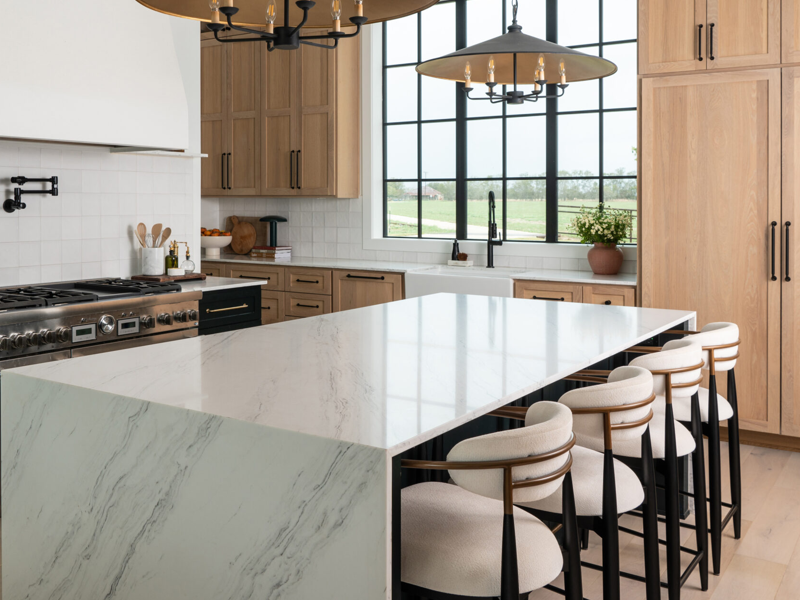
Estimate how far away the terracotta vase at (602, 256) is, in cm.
502.3
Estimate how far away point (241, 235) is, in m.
6.699
